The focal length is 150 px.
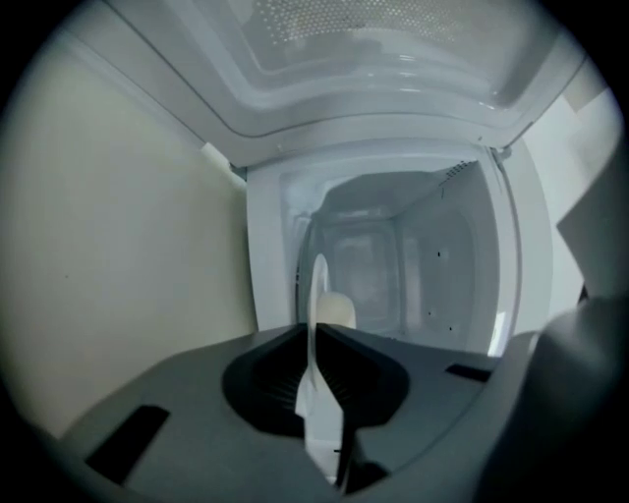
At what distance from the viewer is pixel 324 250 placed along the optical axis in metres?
0.329

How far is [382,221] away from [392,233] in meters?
0.035

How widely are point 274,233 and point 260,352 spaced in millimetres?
90

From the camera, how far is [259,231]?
4.92 inches

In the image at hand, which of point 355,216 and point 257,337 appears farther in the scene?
point 355,216

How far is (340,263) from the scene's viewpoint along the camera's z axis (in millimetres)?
330

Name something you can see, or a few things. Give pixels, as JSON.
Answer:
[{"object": "food", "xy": [338, 311]}, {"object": "plate", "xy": [318, 296]}]

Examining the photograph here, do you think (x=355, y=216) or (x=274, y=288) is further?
(x=355, y=216)

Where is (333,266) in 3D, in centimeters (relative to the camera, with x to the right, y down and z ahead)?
(4.3, 3.5, 33.2)

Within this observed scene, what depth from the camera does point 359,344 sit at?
0.071 m

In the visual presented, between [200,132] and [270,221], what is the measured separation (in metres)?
0.090

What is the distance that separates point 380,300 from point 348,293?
0.082 metres

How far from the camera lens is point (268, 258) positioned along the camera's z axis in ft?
0.412

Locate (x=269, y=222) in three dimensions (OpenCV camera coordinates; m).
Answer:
(-0.039, -0.025, 0.124)

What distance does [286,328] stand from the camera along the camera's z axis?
0.313 feet

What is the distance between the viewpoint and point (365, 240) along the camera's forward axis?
0.323m

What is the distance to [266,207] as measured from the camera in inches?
4.78

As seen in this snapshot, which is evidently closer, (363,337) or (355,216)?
(363,337)
